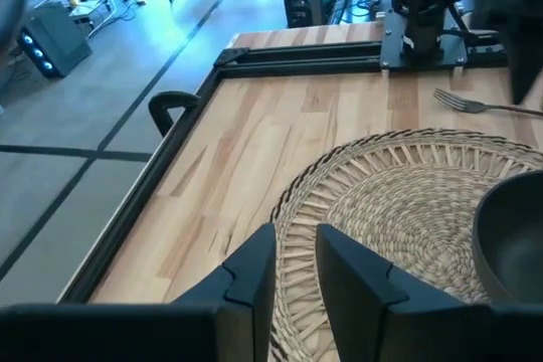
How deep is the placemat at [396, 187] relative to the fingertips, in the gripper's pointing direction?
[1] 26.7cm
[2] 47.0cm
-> 1
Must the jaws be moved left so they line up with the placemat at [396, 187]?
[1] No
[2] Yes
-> 1
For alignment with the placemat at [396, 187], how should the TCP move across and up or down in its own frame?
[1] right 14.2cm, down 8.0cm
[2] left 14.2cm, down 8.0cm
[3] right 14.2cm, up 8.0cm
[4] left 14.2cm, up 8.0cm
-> 1
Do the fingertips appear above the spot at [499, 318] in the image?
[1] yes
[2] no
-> 1
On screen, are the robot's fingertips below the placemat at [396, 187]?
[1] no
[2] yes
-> 2
